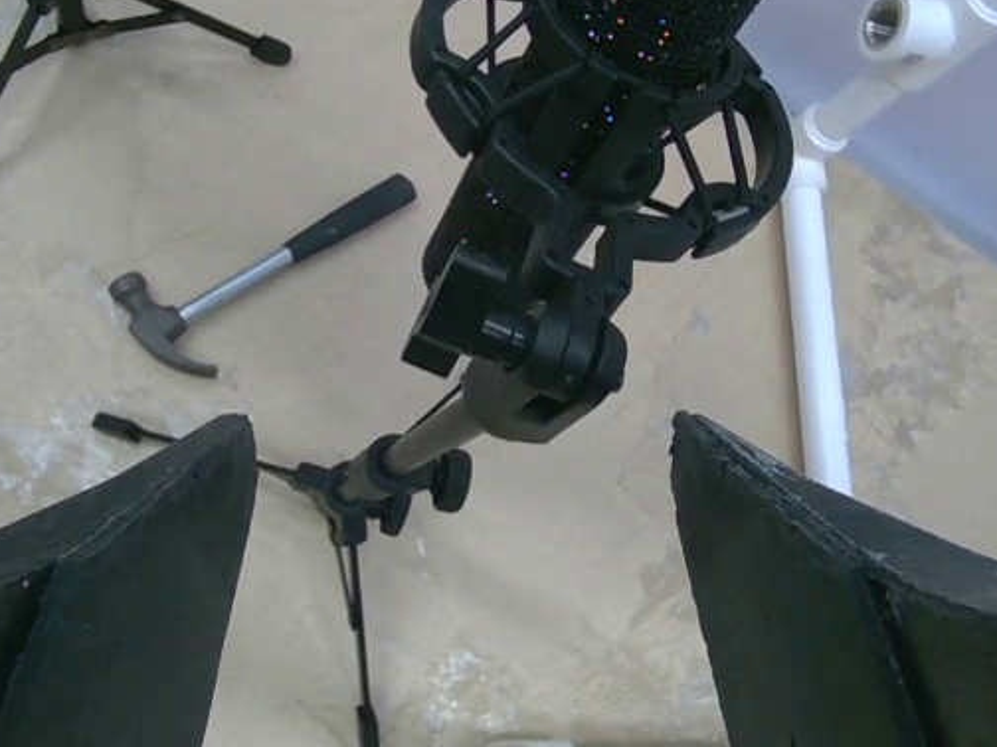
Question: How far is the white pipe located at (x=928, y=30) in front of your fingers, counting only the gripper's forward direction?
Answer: 11.9 inches

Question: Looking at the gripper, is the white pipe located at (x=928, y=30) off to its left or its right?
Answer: right

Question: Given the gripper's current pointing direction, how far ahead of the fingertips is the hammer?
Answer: 7.3 inches

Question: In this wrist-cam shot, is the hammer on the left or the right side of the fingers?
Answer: left

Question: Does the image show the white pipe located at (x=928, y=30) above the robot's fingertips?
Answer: yes

